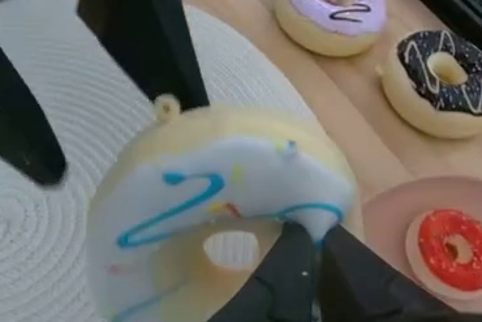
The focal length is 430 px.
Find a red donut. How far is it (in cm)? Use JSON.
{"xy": [451, 245], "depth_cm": 22.2}
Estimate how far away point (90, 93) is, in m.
0.245
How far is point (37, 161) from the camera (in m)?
0.092
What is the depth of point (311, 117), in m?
0.270
